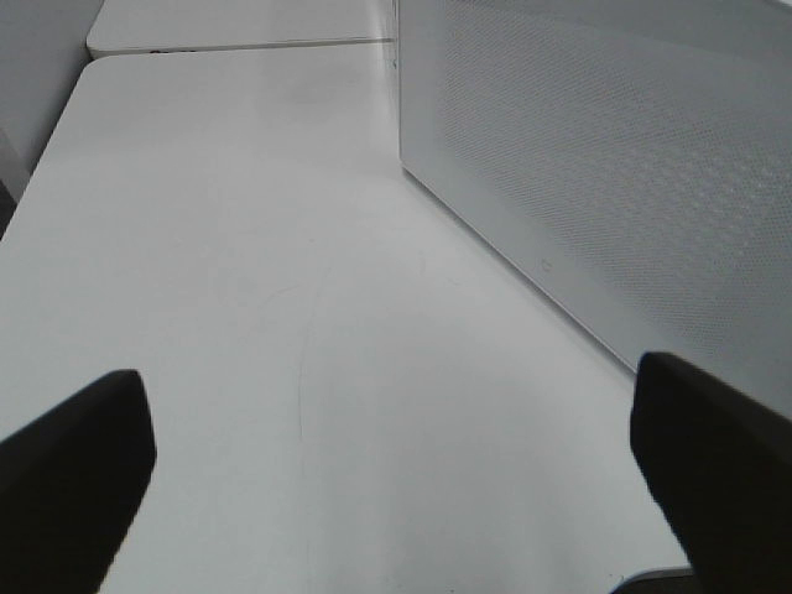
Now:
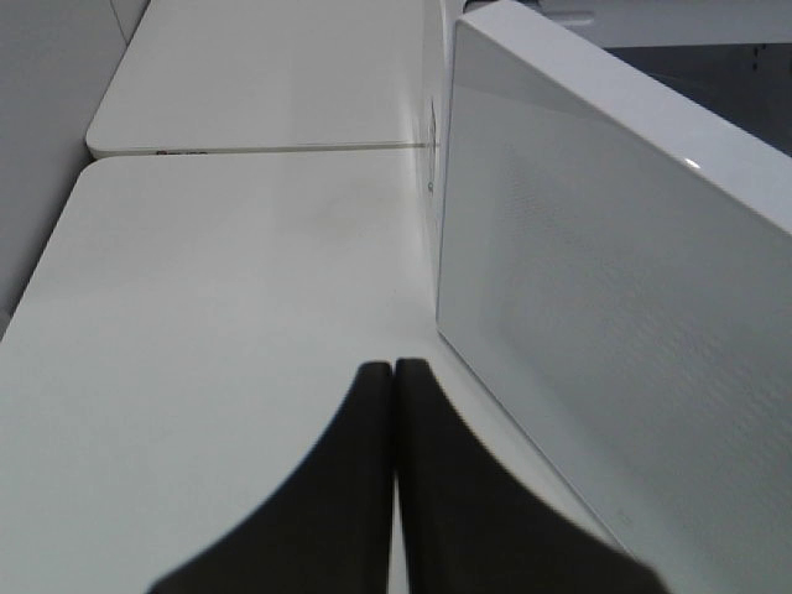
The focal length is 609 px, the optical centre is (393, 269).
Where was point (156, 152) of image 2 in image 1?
[150, 51]
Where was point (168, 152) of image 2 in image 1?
[161, 51]
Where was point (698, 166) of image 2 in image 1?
out of view
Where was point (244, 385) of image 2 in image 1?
[237, 214]
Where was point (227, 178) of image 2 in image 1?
[214, 69]
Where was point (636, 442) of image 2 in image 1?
[549, 188]
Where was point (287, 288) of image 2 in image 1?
[271, 147]
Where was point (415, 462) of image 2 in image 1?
on the gripper
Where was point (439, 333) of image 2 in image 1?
[403, 168]
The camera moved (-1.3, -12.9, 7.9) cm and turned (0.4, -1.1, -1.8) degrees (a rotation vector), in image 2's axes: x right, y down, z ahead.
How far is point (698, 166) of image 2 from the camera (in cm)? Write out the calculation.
Match in image 1: out of view, so can't triangulate
Estimated depth ≈ 20.8 cm
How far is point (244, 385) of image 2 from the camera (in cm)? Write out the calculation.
Match in image 1: (237, 214)
Lens distortion: small
Without the rotation = (237, 214) rotated by (-0.4, 1.1, 1.8) degrees = (251, 214)
Shift in y = 214 - 385 = -171 px
Pixels from centre = 214 - 269 = -55 px
Depth = (focal length · move down - pixels from centre · move ahead) / shift = (609 · (-12.9) - (-55) · 7.9) / (-171) = (-7856.1 - (-434.5)) / (-171) = -7421.6 / (-171) = 43.4 cm
